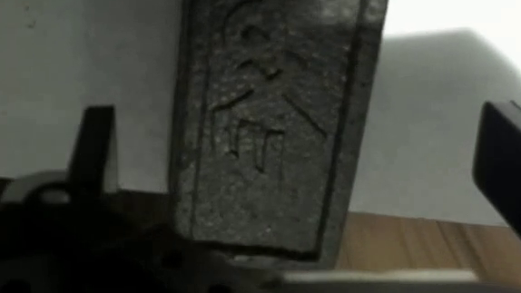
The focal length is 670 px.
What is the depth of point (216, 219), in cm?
20.2
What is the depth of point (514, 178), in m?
0.144
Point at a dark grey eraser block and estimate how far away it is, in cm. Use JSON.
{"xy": [281, 5], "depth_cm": 18.1}
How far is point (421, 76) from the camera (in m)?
0.200
